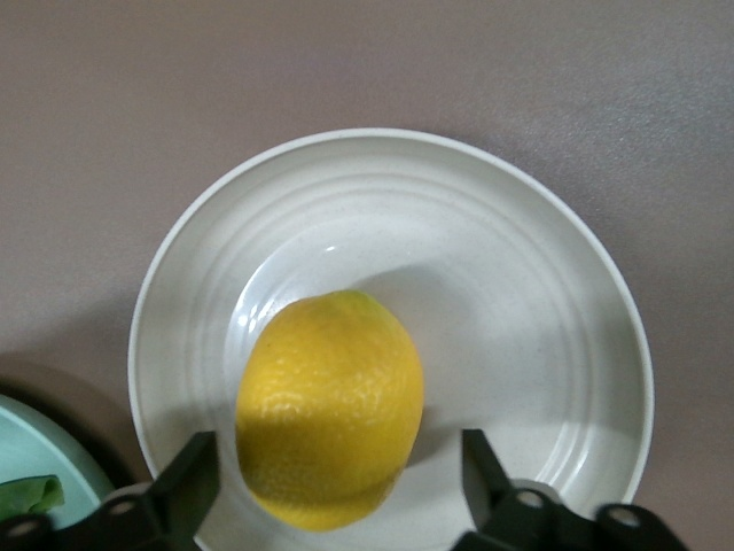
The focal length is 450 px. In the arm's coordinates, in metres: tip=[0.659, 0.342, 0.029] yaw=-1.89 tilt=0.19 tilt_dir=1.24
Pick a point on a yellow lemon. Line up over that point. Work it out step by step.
Yellow lemon: at (329, 424)
Where the gripper would land: (340, 439)
Gap right in the picture: about 0.005 m (measured parallel to the ground, though from here the point appears left of the landing spot)
Gap up in the picture: about 0.022 m
Picture right, in the arm's axes = (cos(yaw), sin(yaw)) = (cos(-1.89), sin(-1.89)) = (-0.314, -0.949)
Picture up, in the arm's axes = (-sin(yaw), cos(yaw)) = (0.949, -0.314)
Move = gap right * picture right + gap up * picture up = 0.005 * (-0.314, -0.949) + 0.022 * (0.949, -0.314) = (0.019, -0.012) m
Goal = tip + move = (0.659, 0.342) + (0.019, -0.012) = (0.678, 0.330) m
Length of the move = sqrt(0.019^2 + (-0.012)^2) = 0.022 m
Lined up before the move (within 0.02 m)? 0.022 >= 0.02, so no
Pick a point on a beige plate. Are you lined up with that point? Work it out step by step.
Beige plate: at (516, 299)
Where the gripper would land: (340, 439)
Gap right in the picture: about 0.063 m
Gap up in the picture: about 0.050 m
Picture right, in the arm's axes = (cos(yaw), sin(yaw)) = (cos(-1.89), sin(-1.89)) = (-0.314, -0.949)
Picture up, in the arm's axes = (-sin(yaw), cos(yaw)) = (0.949, -0.314)
Move = gap right * picture right + gap up * picture up = 0.063 * (-0.314, -0.949) + 0.050 * (0.949, -0.314) = (0.028, -0.075) m
Goal = tip + move = (0.659, 0.342) + (0.028, -0.075) = (0.687, 0.267) m
Length of the move = sqrt(0.028^2 + (-0.075)^2) = 0.080 m
Lined up (within 0.02 m)? 0.080 >= 0.02, so no
